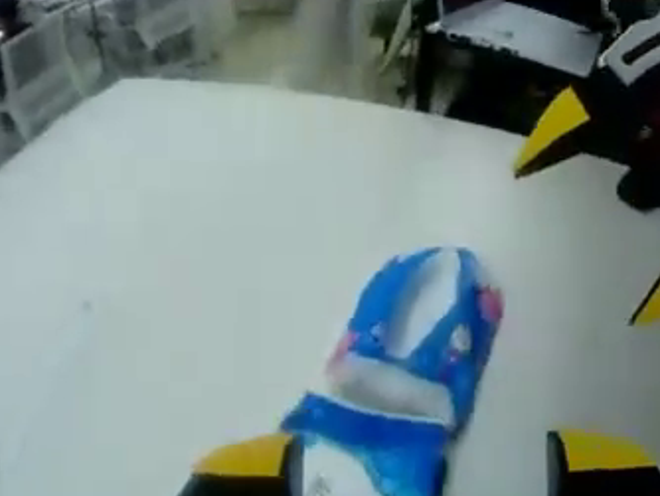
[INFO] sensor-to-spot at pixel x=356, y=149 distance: 54 cm
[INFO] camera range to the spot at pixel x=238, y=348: 34 cm
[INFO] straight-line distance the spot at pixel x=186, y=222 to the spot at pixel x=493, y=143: 41 cm
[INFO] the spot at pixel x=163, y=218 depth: 48 cm
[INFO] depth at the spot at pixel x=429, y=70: 76 cm
